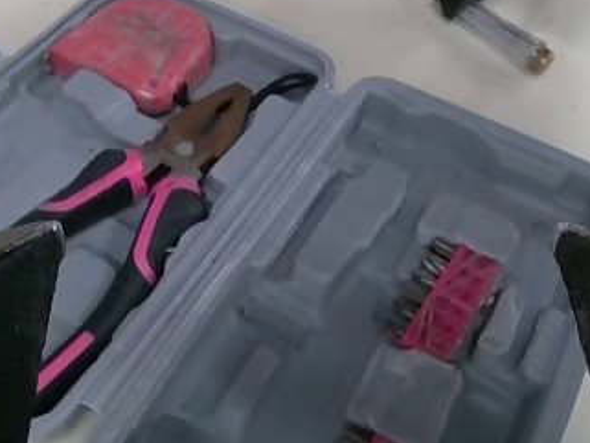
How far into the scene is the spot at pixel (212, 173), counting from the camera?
279 millimeters
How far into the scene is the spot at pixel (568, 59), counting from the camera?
362 millimeters
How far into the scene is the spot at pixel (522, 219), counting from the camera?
286 millimeters
